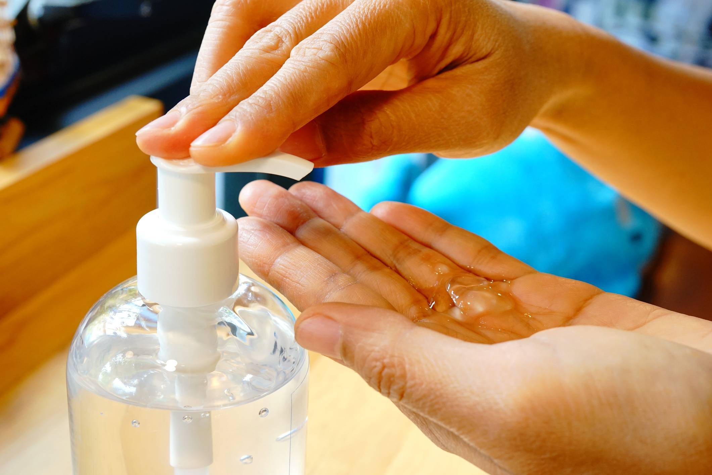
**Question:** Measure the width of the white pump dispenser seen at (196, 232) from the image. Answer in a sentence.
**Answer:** I'd say 28 mm.

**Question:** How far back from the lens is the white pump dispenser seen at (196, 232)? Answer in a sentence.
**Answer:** The white pump dispenser seen at (196, 232) sits about 302 mm away.

